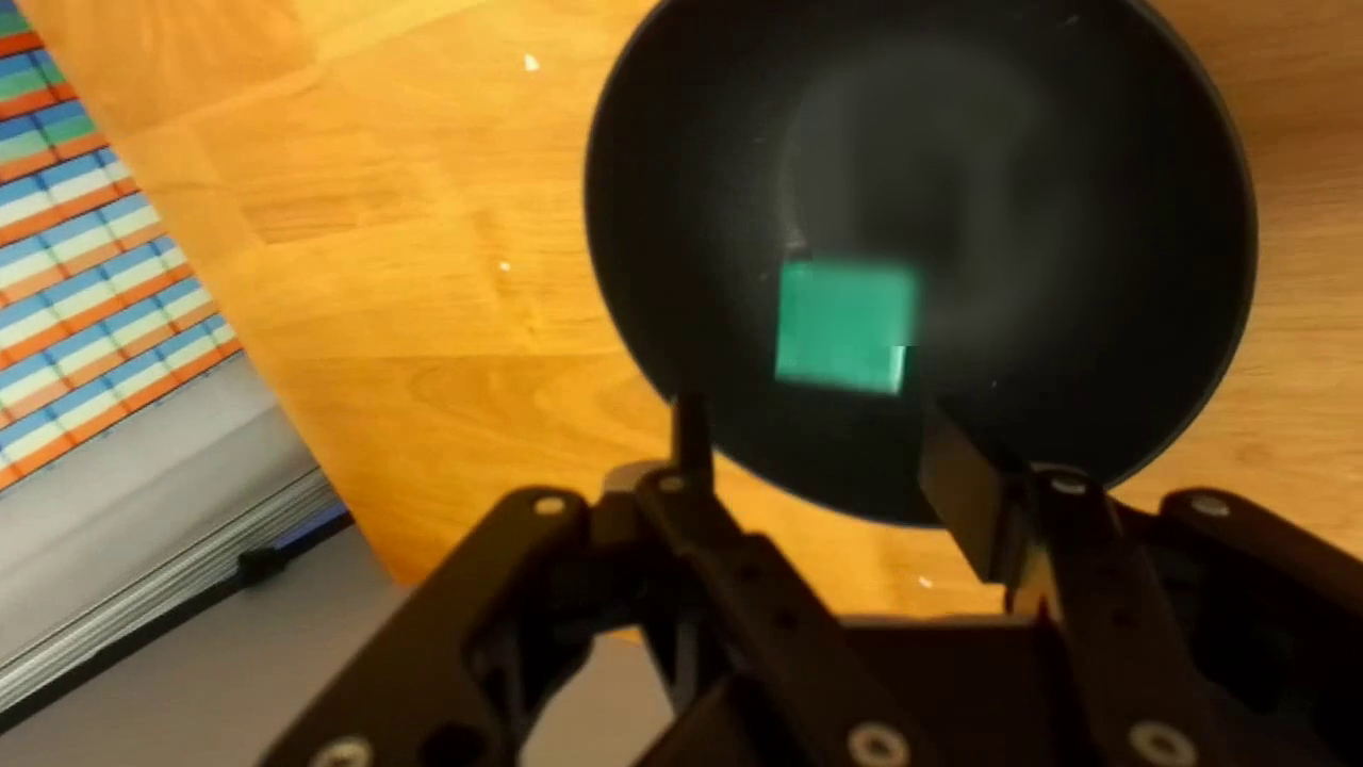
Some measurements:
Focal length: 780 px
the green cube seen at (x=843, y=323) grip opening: 5.0 centimeters
